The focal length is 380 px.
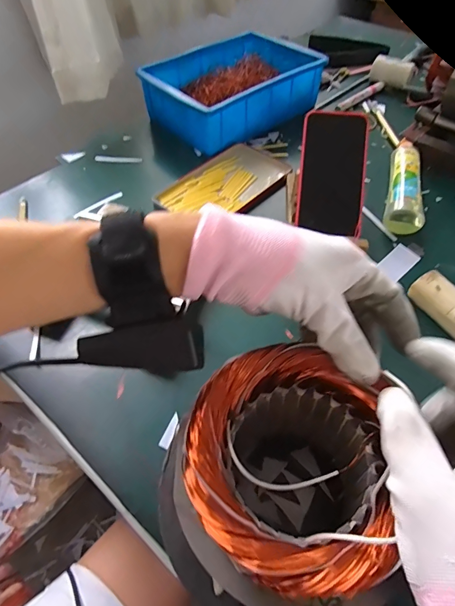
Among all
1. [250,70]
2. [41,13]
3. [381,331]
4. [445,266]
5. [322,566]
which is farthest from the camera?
[250,70]

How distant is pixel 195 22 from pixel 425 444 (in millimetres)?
1287

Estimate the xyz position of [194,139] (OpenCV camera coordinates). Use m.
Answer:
(-0.056, -0.276, 0.634)

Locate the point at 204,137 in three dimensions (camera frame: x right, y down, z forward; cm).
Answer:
(-3.6, -26.7, 60.8)

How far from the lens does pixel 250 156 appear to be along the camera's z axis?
2.075 ft

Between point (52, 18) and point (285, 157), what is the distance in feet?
1.381

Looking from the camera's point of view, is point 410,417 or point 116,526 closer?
point 410,417

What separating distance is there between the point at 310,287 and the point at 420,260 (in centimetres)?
34.2

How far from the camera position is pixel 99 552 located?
1.563 ft

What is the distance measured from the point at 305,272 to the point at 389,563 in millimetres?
143

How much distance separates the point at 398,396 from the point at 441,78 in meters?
0.565

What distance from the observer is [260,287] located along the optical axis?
8.27 inches

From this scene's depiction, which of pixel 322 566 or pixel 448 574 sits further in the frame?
pixel 322 566

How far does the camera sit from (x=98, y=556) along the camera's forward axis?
474 millimetres

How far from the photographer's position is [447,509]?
15.6cm

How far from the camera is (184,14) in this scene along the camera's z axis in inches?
41.49

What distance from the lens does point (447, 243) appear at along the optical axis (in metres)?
0.494

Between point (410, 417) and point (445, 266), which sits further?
point (445, 266)

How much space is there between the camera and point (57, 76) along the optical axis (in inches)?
23.60

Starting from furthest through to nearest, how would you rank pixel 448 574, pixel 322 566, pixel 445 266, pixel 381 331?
1. pixel 445 266
2. pixel 381 331
3. pixel 322 566
4. pixel 448 574

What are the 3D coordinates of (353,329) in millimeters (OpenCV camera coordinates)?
(72, 15, 214)

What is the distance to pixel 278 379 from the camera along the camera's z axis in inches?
9.67

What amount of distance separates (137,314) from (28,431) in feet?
2.215
